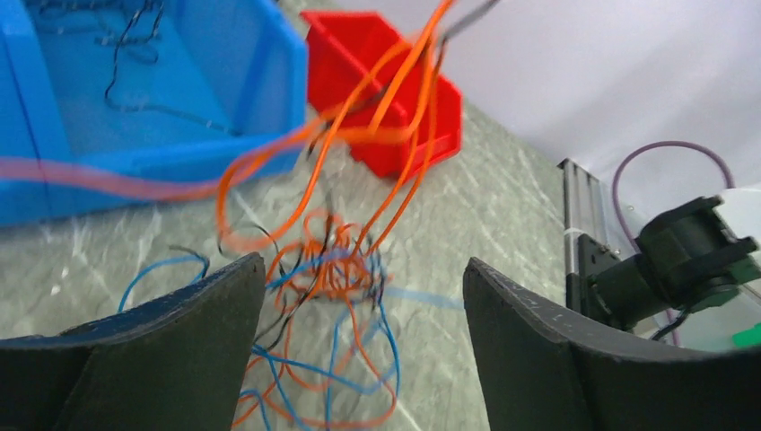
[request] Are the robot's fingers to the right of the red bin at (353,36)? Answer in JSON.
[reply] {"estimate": true}
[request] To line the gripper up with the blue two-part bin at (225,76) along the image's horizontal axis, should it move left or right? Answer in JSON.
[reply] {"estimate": "left"}
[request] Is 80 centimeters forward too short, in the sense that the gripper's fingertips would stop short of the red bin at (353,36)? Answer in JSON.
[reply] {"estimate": false}
